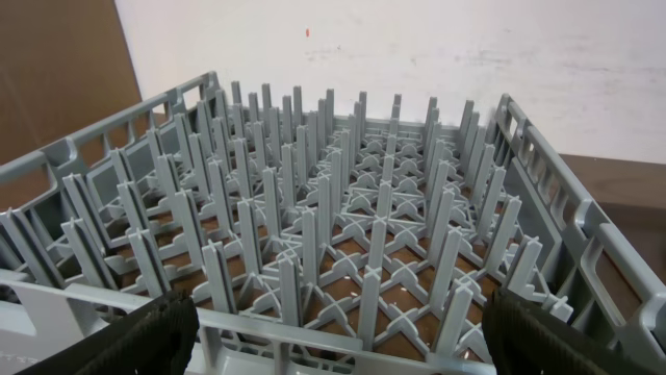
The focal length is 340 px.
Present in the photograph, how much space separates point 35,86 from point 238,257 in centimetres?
42.6

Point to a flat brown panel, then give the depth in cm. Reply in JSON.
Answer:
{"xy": [52, 72], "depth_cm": 50.0}

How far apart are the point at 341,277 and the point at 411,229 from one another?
0.10 m

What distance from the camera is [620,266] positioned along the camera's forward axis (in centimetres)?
21.1

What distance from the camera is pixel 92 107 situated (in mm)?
570

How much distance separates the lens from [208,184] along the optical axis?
1.384 feet

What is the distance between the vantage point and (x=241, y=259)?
327 mm

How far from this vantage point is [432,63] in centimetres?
53.6

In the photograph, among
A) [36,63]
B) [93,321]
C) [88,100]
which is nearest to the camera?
[93,321]

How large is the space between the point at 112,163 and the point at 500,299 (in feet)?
1.34

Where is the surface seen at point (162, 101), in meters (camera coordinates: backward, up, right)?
(-0.460, 0.119, -0.236)

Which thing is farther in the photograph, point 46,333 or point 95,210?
point 95,210

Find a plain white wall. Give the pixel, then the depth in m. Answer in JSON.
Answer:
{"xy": [417, 52], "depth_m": 0.533}

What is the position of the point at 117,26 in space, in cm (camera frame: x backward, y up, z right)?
(-59.5, 28.8, -38.9)

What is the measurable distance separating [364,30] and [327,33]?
6.1 cm

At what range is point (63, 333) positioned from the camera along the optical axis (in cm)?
19.3

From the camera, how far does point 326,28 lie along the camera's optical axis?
543 millimetres

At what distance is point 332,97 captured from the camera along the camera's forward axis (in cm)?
53.4

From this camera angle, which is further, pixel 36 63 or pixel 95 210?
pixel 36 63
